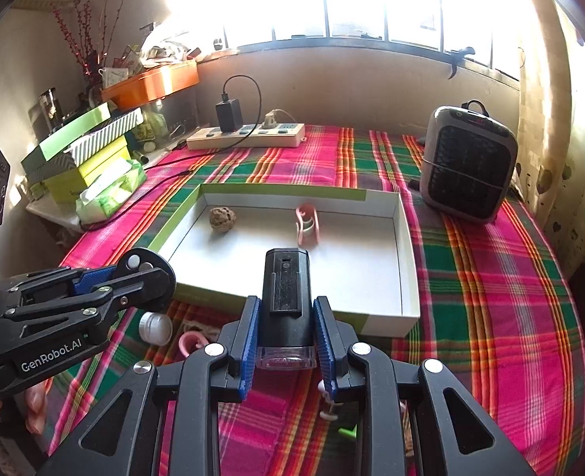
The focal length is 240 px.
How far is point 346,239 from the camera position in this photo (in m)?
0.246

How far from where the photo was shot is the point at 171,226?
24.2cm

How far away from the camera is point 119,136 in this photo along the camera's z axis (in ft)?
1.328

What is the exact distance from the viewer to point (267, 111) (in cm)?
58.8

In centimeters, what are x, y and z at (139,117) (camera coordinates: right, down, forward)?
(-35.7, -28.7, 43.2)

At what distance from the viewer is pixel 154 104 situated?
46.0cm

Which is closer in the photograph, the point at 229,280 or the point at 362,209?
the point at 229,280

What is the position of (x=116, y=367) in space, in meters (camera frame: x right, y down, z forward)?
(-0.159, 0.117, 0.153)

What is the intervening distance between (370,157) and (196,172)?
1.018 feet

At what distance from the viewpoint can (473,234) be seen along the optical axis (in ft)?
0.786

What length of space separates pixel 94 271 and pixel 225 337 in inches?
4.56

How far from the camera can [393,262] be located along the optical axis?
0.219m

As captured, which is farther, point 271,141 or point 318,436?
point 271,141

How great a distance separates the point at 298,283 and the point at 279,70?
1.962ft

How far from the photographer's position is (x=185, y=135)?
0.575m

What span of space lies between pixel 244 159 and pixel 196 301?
293 millimetres

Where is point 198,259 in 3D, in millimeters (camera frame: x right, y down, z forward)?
(-99, 23, 241)

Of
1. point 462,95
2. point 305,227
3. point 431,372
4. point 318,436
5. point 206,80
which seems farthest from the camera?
point 206,80

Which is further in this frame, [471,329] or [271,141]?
[271,141]

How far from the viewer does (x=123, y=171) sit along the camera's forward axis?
1.152 ft

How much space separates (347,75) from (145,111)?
509 millimetres

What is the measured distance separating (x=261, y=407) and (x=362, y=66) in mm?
638

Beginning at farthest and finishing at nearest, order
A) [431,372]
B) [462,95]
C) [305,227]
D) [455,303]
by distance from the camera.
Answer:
[462,95]
[305,227]
[455,303]
[431,372]
